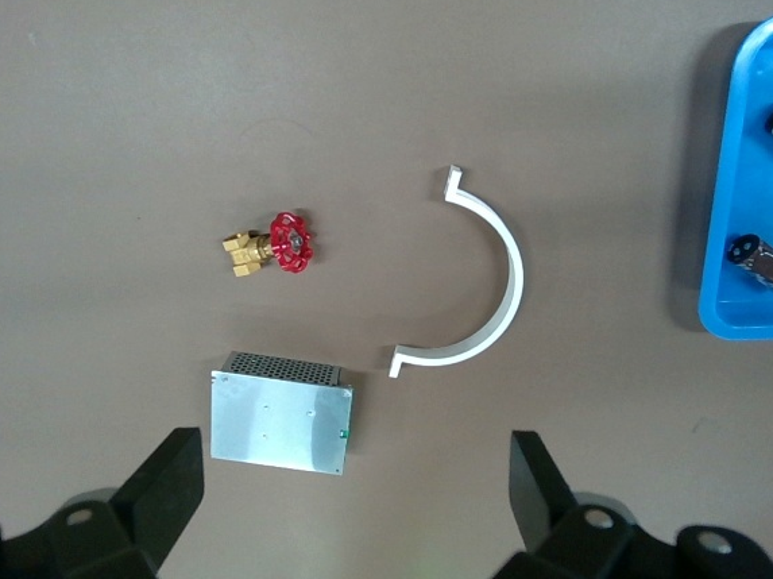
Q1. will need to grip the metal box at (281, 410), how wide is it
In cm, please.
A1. Roughly 12.8 cm.

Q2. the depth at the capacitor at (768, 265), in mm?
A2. Roughly 434 mm.

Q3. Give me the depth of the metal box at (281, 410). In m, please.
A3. 0.486 m, roughly.

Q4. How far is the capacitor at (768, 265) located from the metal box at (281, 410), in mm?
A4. Close to 443 mm.

